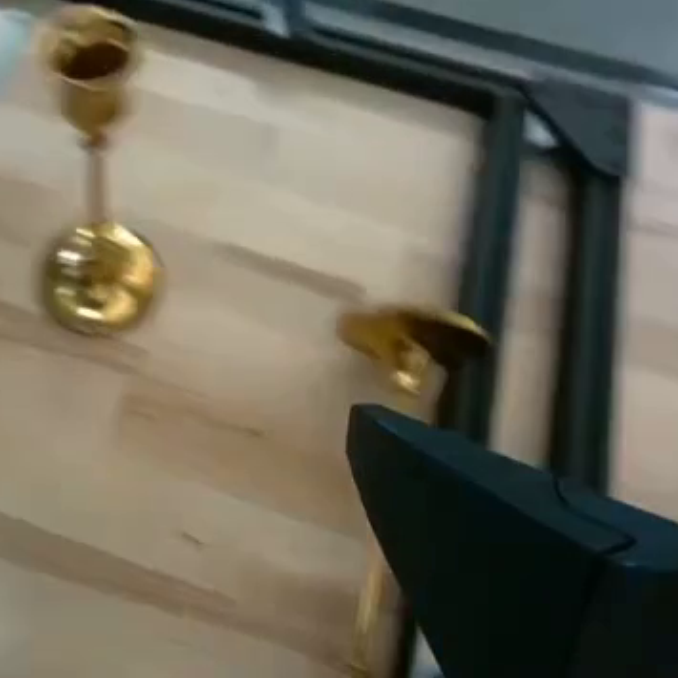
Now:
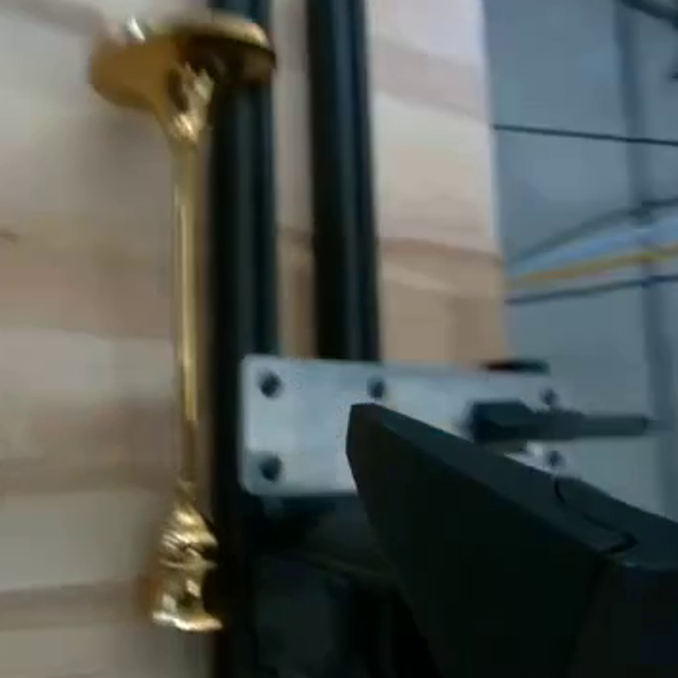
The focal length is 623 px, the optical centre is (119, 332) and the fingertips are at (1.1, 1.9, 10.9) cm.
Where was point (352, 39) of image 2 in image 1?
[596, 318]
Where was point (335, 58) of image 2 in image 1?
[580, 328]
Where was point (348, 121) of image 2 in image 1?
[587, 377]
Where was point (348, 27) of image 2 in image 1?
[594, 308]
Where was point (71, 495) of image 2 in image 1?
[256, 641]
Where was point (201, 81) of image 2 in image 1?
[418, 348]
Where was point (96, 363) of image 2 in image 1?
[305, 545]
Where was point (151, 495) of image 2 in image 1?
[330, 669]
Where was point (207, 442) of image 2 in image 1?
[387, 644]
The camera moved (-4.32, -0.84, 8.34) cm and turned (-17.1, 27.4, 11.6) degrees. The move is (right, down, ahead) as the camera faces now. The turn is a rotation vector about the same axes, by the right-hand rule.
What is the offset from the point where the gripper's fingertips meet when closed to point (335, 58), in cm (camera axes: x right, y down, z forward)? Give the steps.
Match in image 1: (580, 328)
Lens distortion: small
Corrected for the turn = (580, 328) rotated by (17.1, -27.4, -11.6) degrees = (207, 99)
Shift in x = 207 − 335 = -128 px
Pixels from centre = 207 − 119 = 88 px
Depth = (focal length × move right − pixels from centre × move ahead) / shift = (623 × (-4.32) − 88 × 8.34) / (-128) = (-2691.36 − 733.92) / (-128) = -3425.28 / (-128) = 26.8 cm
Right of the camera ≈ 9.3 cm
Down from the camera ≈ -11.9 cm
From the fingertips = (right, down, depth) − fingertips = (9.3, -11.9, 26.8) − (1.1, 1.9, 10.9) = (8.2, -13.8, 15.9) cm
Between the fingers? no
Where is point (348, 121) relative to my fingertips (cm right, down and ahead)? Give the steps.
Match in image 1: (587, 377)
Lens distortion: small
Corrected for the turn = (587, 377) rotated by (17.1, -27.4, -11.6) degrees = (215, 142)
Shift in x = 215 − 348 = -133 px
Pixels from centre = 215 − 119 = 96 px
Depth = (focal length × move right − pixels from centre × move ahead) / shift = (623 × (-4.32) − 96 × 8.34) / (-133) = (-2691.36 − 800.64) / (-133) = -3492 / (-133) = 26.3 cm
Right of the camera = (x − centre x) × depth / focal length = (348 − 119) × 26.3 / 623 = 9.7 cm
Down from the camera = (y − centre y) × depth / focal length = (121 − 332) × 26.3 / 623 = -8.9 cm
From the fingertips = (right, down, depth) − fingertips = (9.7, -8.9, 26.3) − (1.1, 1.9, 10.9) = (8.6, -10.8, 15.4) cm
Between the fingers? no
